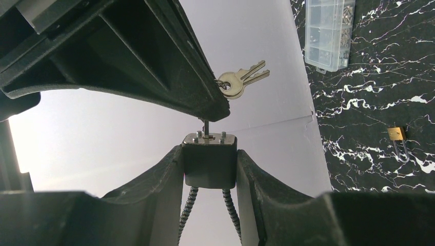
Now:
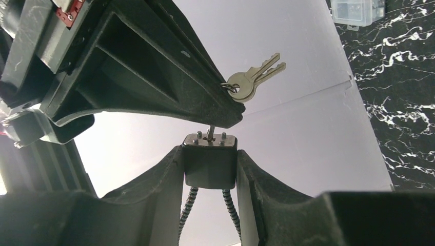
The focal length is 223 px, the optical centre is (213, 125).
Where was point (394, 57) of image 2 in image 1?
[351, 102]
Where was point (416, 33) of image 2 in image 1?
[370, 86]
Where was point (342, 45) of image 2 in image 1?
[309, 83]
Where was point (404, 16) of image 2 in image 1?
[363, 70]
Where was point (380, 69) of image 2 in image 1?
[339, 110]
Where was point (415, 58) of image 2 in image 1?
[368, 106]
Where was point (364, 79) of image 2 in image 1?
[324, 117]
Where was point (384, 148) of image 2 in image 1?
[334, 180]
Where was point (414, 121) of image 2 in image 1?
[361, 159]
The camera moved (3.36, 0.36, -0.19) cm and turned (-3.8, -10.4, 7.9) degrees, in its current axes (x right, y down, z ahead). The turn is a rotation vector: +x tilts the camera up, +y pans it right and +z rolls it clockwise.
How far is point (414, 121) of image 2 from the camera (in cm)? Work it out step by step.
In image 1: (361, 159)
Lens distortion: small
With the camera's turn undone = (361, 159) rotated by (3.8, 10.4, -7.9) degrees = (430, 121)
Parallax in x = 430 − 414 = 16 px
Pixels from centre = 430 − 213 = 217 px
Depth = (focal length × move right − pixels from centre × move ahead) ÷ parallax = (223 × 3.36 − 217 × (-0.19)) ÷ 16 = (749.28 − (-41.23)) ÷ 16 = 790.51 ÷ 16 = 49.4 cm
